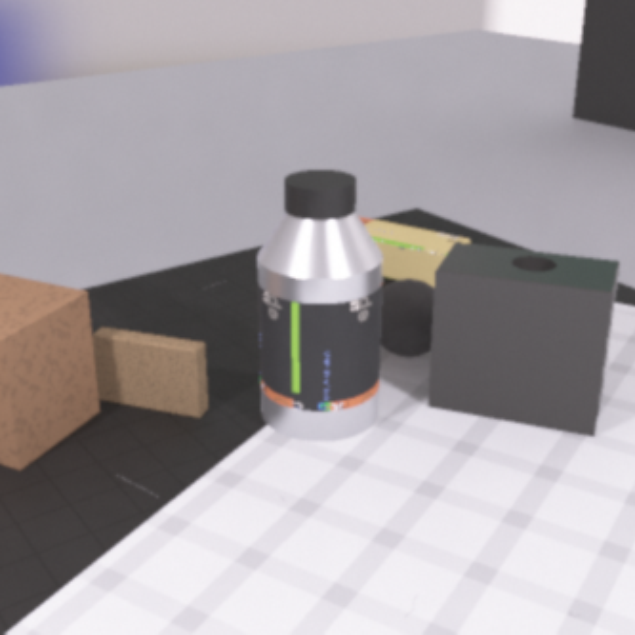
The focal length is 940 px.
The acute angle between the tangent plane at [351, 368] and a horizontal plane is 90°.
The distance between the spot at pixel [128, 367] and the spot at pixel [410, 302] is 14 cm.
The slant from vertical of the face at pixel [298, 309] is 0°.
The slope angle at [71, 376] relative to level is 90°.
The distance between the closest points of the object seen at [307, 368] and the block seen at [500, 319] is 2 cm.
